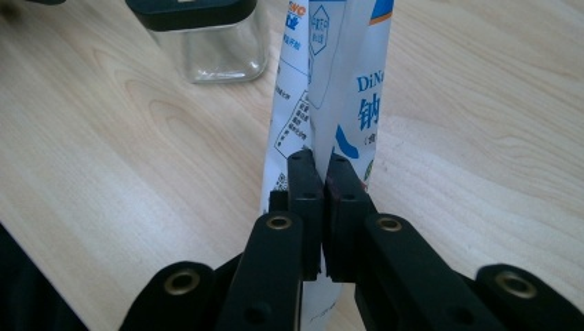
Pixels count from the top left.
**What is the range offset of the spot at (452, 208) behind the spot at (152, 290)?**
14.9 centimetres

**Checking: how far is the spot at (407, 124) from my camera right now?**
22.2 centimetres

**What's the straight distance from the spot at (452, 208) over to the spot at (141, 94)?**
25.0 centimetres

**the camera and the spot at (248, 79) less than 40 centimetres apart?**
Yes

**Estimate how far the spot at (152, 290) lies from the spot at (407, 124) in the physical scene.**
20.7 centimetres

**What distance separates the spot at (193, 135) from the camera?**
22.8 centimetres

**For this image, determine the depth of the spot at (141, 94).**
24.0 centimetres

